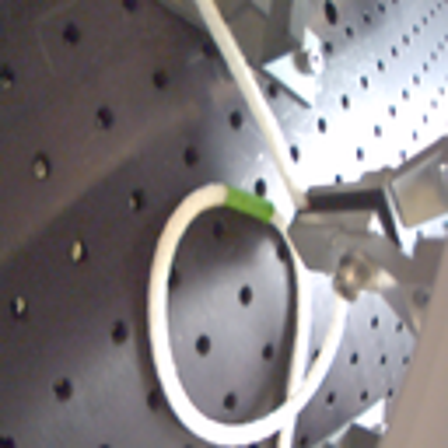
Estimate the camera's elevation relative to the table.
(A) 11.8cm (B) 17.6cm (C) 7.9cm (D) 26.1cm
A

